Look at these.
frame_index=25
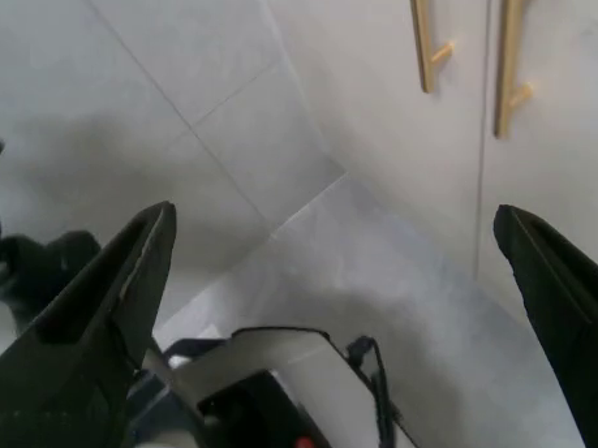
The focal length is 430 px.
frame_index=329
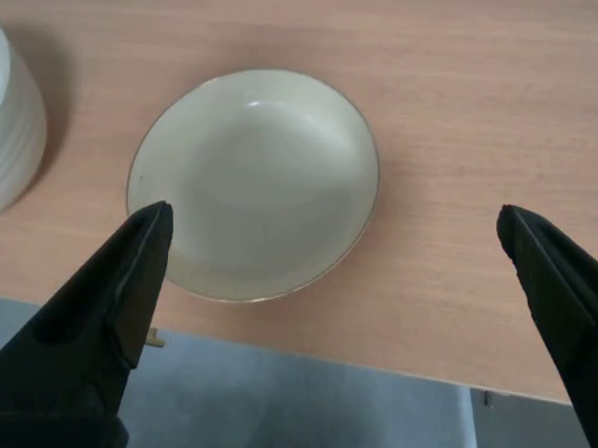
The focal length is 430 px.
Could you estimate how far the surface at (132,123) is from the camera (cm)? 29.0
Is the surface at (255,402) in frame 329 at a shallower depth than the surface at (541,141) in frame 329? No
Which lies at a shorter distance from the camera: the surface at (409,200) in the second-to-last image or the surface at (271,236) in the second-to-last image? surface at (409,200) in the second-to-last image
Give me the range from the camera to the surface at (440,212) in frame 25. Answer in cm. 66.9
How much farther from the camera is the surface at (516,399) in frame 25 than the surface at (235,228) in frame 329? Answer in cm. 48.7
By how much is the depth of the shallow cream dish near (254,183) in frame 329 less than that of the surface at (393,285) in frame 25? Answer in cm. 64.3
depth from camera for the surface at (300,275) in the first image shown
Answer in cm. 99.1
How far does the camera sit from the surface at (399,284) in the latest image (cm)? 22.7
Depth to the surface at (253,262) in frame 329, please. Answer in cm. 24.0
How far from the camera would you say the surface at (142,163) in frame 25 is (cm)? 75.1
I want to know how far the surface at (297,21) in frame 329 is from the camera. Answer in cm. 31.6
